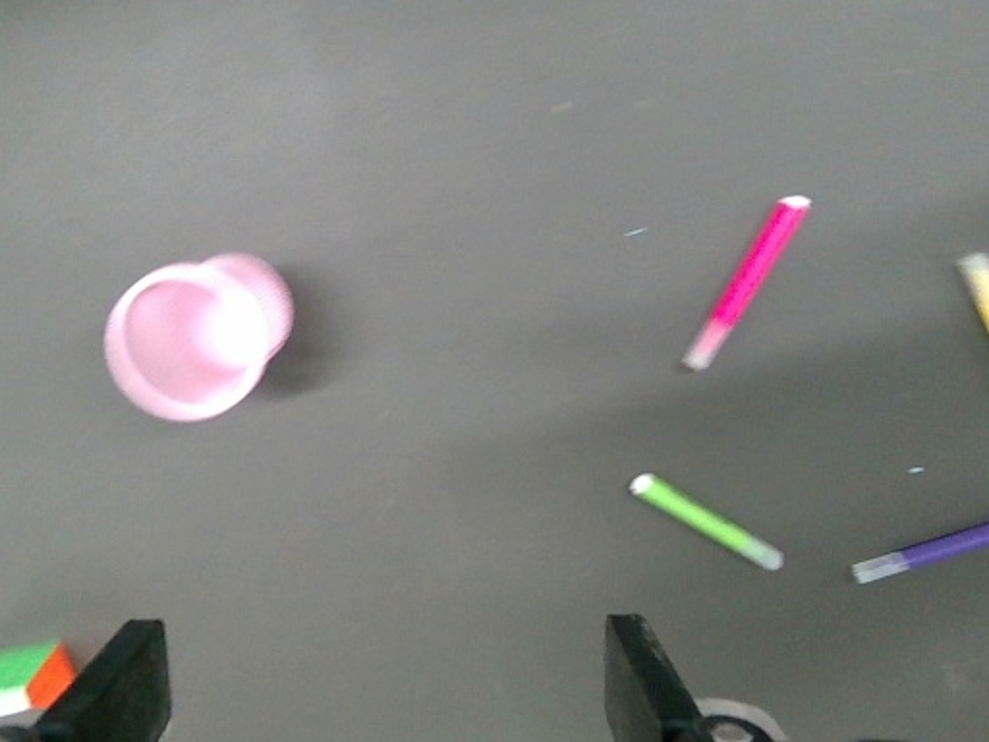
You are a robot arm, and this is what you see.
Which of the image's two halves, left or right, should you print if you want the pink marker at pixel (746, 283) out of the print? Left
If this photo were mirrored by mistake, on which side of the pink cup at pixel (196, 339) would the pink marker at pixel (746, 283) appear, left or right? Left
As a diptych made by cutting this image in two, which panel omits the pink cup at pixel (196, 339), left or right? Right
